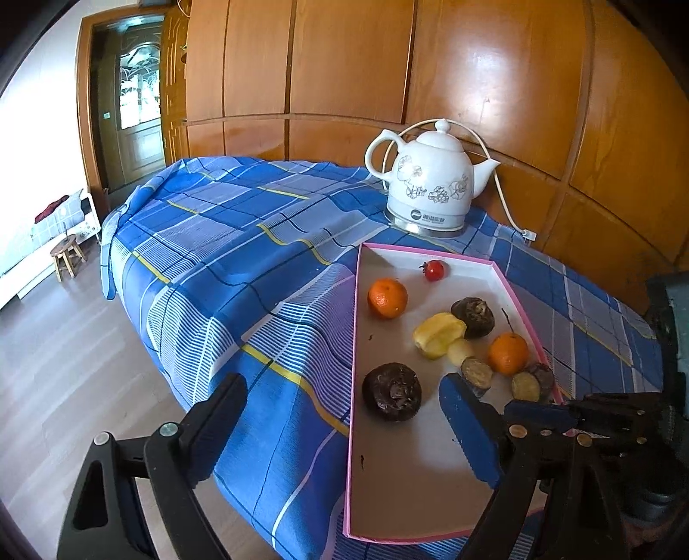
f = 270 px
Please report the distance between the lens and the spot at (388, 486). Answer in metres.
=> 0.145 metres.
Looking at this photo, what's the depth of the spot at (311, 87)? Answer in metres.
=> 0.561 metres.
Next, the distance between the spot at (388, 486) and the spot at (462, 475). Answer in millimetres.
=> 57 millimetres.
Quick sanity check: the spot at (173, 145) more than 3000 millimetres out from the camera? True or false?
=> False.
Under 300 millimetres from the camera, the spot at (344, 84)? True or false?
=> False.
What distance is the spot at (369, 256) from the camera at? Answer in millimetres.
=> 325 millimetres.
